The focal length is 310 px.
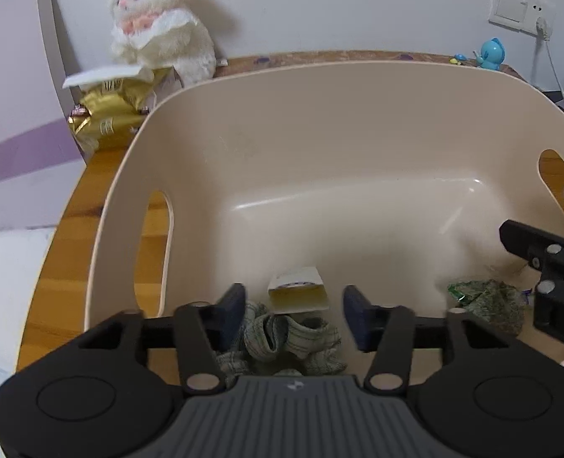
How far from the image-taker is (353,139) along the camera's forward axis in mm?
235

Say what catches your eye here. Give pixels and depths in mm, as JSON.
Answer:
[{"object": "white plush lamb", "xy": [161, 15], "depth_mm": 318}, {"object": "beige plastic bin", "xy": [337, 69], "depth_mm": 190}, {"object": "wooden table", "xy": [86, 203], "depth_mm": 304}, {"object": "gold tissue pack", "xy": [111, 115], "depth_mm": 322}]

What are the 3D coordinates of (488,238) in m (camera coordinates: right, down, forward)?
(0.176, 0.010, 0.227)

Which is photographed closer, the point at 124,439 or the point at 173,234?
the point at 124,439

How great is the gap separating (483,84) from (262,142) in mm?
187

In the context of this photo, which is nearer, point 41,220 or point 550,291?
point 550,291

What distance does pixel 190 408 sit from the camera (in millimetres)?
53

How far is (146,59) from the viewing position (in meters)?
0.341

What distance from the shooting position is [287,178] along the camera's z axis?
0.260 m

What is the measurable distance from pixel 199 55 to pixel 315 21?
0.204m

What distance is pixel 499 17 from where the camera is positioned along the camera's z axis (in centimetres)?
37.7

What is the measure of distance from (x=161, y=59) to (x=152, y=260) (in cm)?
27.3

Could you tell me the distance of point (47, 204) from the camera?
573 millimetres

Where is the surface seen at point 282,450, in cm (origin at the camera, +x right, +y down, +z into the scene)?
(0.0, 3.8, 4.4)

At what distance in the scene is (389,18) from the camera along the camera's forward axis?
420mm

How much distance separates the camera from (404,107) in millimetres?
215

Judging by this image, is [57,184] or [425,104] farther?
[57,184]

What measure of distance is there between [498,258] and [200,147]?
25.4 cm
